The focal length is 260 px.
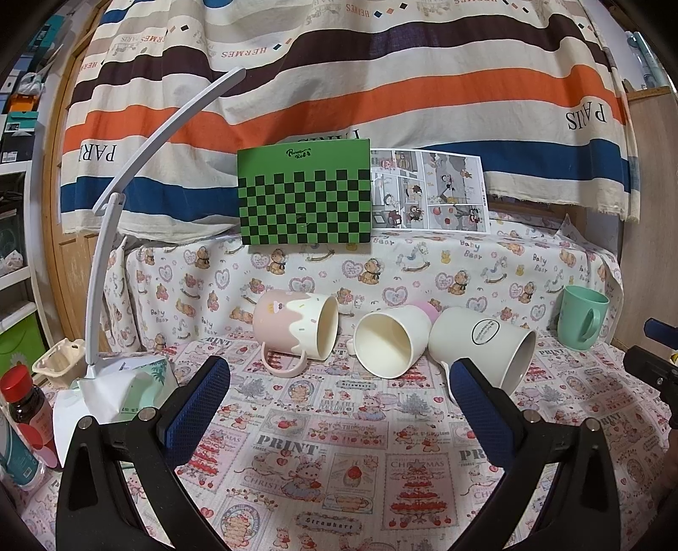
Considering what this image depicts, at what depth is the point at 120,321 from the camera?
39.7cm

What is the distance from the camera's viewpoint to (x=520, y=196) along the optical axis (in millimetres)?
368

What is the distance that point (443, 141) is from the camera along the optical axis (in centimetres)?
41.7

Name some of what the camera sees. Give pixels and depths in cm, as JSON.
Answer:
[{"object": "pink mug", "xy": [295, 329], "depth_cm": 29.1}, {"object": "plain cream cup", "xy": [390, 342], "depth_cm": 30.8}, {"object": "white labelled mug", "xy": [483, 346], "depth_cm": 22.3}]

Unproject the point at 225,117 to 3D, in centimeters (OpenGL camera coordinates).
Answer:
(-18.7, 27.7, -34.3)

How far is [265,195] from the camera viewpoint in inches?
12.31

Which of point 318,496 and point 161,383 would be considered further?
point 161,383

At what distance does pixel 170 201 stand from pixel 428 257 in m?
0.418

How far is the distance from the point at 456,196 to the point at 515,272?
0.172 metres

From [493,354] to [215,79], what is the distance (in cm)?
57.0

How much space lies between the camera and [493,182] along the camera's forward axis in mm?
400

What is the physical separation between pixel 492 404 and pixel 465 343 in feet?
0.652

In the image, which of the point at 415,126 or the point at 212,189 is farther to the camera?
the point at 415,126

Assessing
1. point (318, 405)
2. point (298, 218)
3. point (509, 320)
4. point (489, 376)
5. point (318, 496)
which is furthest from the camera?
point (509, 320)

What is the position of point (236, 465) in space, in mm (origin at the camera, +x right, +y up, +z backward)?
(-83, -148, -163)

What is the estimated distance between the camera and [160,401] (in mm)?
169

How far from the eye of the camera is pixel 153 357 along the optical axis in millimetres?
292

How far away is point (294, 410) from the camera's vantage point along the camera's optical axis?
236 mm
